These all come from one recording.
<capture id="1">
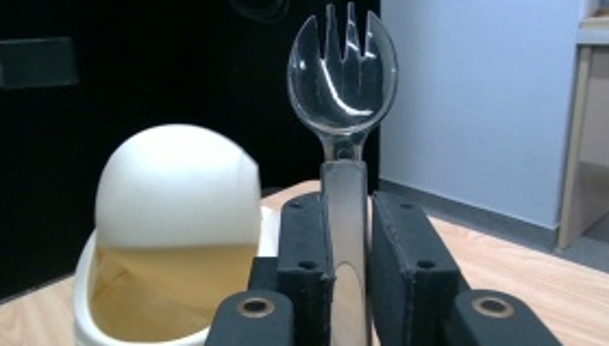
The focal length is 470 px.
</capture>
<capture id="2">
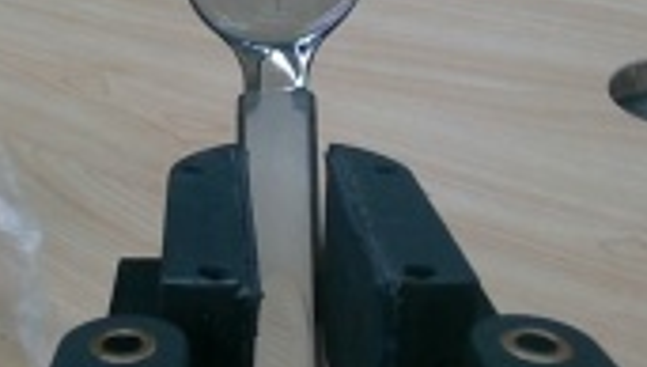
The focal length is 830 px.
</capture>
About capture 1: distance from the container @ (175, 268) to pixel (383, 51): 17.4 centimetres.
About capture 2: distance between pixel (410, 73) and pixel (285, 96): 28.6 centimetres.
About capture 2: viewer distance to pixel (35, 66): 42.6 centimetres.
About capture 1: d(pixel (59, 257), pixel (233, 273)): 118.6 centimetres.
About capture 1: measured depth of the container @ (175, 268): 24.6 centimetres.
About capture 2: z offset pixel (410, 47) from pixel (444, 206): 8.4 centimetres.
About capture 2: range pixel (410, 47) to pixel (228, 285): 34.1 centimetres.
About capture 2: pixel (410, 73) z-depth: 38.8 centimetres.
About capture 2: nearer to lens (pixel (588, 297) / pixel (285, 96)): Pixel (285, 96).
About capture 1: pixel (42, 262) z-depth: 121.5 centimetres.
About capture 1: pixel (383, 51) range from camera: 11.9 centimetres.
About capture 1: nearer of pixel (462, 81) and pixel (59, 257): Pixel (59, 257).
